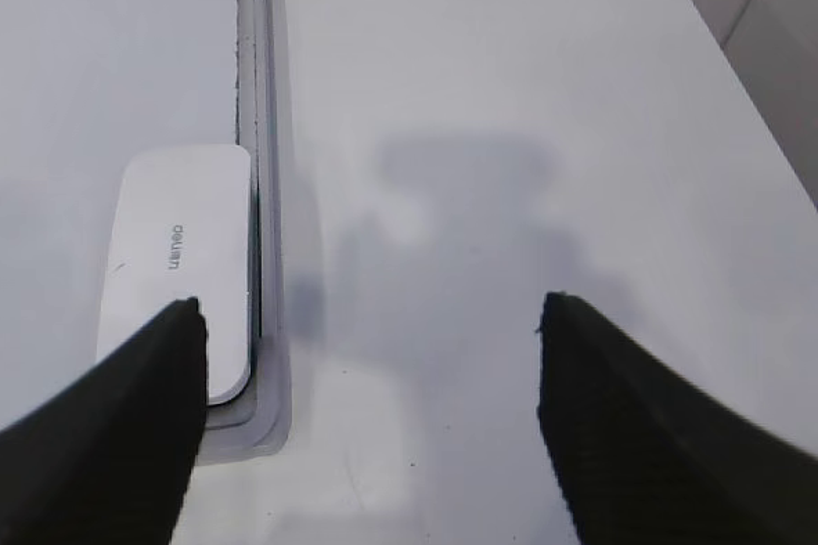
> Is the eraser less than 0.1 m from the gripper's fingertips? True or false?
false
